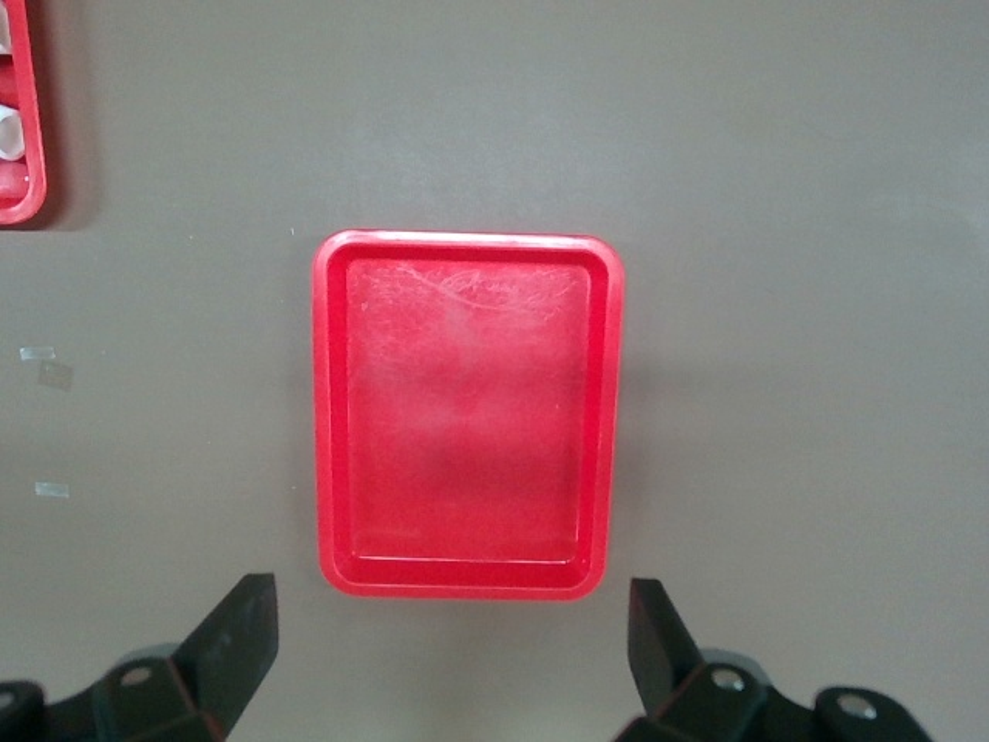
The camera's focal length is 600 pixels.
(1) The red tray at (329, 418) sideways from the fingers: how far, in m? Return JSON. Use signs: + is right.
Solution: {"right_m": -0.134}
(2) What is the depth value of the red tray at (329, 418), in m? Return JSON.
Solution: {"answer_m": 0.525}
